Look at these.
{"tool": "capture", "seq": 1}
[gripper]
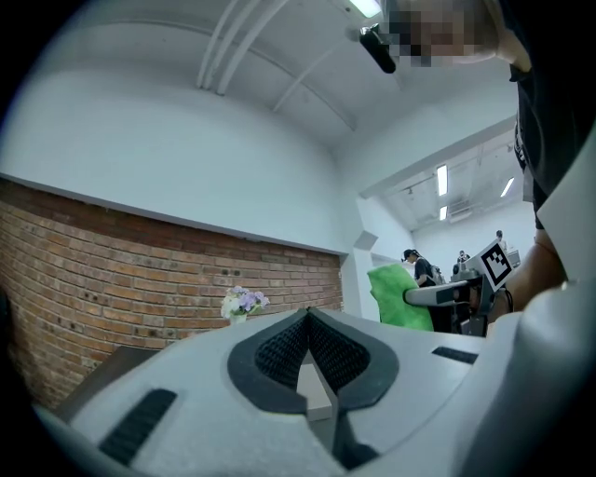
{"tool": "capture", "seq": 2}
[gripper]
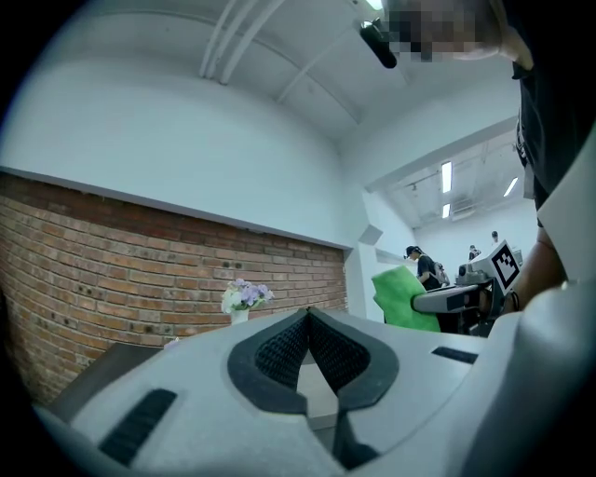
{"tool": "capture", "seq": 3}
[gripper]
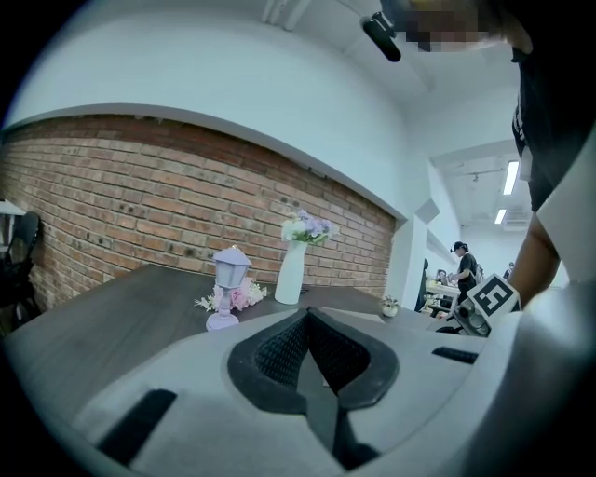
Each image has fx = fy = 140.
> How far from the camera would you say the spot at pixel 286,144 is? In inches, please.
23.0 inches
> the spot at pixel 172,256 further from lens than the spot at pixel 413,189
no
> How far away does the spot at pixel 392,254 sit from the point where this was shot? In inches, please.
47.3 inches
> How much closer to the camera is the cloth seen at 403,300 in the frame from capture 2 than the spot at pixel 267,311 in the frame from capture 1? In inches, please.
26.5 inches
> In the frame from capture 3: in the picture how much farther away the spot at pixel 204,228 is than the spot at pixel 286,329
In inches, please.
19.1 inches
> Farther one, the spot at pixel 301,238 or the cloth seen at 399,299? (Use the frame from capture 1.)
the spot at pixel 301,238
